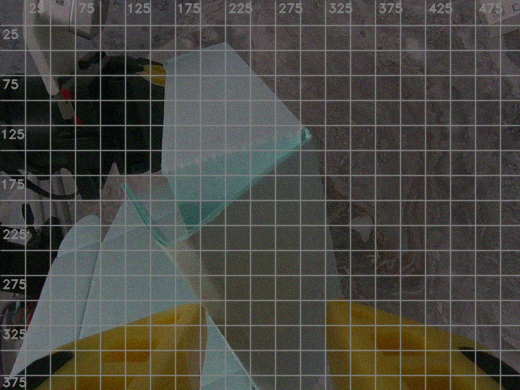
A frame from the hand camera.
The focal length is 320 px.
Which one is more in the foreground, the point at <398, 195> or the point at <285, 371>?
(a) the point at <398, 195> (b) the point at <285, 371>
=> (b) the point at <285, 371>
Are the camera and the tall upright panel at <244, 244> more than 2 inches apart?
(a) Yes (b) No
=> (a) Yes
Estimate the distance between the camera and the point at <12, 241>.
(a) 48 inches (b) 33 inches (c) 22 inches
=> (c) 22 inches
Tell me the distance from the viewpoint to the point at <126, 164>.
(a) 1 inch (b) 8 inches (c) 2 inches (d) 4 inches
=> (b) 8 inches
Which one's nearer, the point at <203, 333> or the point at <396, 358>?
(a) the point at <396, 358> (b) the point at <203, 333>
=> (a) the point at <396, 358>
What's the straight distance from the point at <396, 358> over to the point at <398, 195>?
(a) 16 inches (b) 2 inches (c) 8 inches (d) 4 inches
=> (c) 8 inches
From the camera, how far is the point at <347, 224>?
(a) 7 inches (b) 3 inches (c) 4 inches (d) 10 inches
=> (d) 10 inches
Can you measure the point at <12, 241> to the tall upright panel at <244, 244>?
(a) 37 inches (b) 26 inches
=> (b) 26 inches
